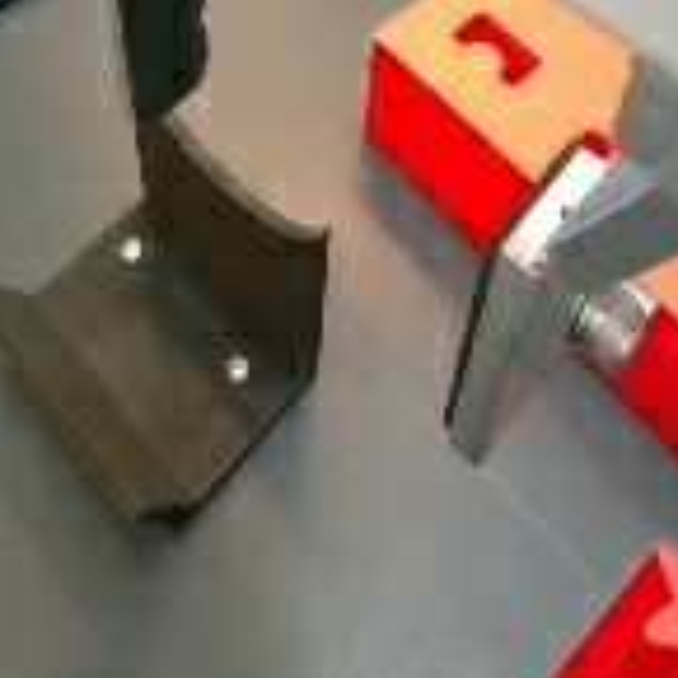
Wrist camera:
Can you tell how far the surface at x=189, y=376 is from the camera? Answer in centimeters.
32.9 cm

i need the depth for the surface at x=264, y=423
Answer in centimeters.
32.2 cm

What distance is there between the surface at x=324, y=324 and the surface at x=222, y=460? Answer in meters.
0.077 m

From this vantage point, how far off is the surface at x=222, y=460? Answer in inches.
12.3 in

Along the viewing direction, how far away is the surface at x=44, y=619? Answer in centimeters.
28.0 cm

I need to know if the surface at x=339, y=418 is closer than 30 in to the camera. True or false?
true

